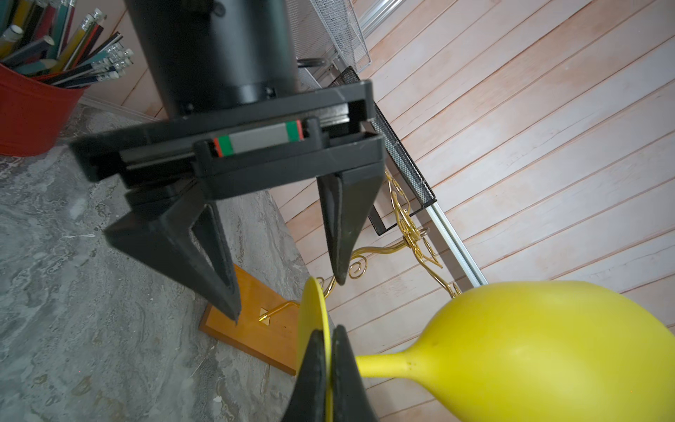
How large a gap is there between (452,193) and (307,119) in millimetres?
595

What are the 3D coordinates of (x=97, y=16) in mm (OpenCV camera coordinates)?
(-274, -217, 285)

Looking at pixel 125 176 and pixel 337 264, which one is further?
pixel 337 264

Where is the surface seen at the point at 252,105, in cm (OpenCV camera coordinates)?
(-2.4, -3.2, 7.8)

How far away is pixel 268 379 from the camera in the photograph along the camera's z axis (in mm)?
407

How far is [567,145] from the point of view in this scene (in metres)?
0.50

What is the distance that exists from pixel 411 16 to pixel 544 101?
361 millimetres

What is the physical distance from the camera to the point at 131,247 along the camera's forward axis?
0.271ft

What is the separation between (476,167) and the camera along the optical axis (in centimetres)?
56.1

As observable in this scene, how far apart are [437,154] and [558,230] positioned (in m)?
0.29

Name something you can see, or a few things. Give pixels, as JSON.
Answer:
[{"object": "glass bowl", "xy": [547, 347]}]

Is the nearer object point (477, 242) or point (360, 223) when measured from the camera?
point (360, 223)

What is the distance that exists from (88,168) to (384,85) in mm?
670

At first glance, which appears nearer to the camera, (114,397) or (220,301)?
(220,301)

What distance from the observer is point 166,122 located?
0.08 meters

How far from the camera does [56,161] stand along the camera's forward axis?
0.32m

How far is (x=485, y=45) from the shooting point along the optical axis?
1.788 ft

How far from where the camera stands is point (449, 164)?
58.2cm
